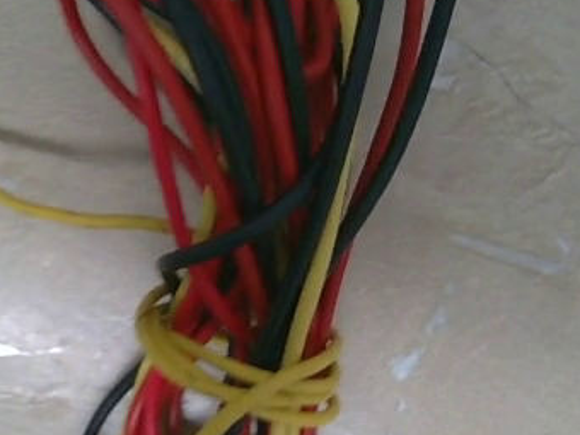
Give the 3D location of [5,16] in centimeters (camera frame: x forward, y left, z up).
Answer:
(13.8, 5.9, 4.2)

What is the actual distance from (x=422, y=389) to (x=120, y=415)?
7.1 centimetres

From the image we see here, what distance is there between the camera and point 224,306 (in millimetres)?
115

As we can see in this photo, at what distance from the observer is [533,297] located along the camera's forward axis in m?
0.154

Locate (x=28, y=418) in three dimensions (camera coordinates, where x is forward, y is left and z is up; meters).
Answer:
(0.153, 0.063, -0.048)

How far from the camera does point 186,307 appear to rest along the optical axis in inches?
4.70

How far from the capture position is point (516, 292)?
15.4cm

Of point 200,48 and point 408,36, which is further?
point 408,36

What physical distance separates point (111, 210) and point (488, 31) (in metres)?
0.086

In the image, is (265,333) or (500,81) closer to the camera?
(265,333)

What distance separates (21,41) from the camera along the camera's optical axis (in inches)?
5.47

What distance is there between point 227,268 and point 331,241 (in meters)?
0.018

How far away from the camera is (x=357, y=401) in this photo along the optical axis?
156mm

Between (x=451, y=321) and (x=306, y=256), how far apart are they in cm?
5.9

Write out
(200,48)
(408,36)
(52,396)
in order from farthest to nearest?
(52,396)
(408,36)
(200,48)

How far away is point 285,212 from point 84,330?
0.228ft

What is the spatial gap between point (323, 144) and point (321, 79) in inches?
0.56

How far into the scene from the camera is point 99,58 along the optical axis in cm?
13.6

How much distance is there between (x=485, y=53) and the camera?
0.476ft

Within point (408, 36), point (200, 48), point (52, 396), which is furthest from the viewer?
point (52, 396)

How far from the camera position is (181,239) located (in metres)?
0.126

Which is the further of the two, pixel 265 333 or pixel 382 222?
pixel 382 222

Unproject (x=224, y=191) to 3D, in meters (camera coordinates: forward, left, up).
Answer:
(0.111, 0.011, 0.004)
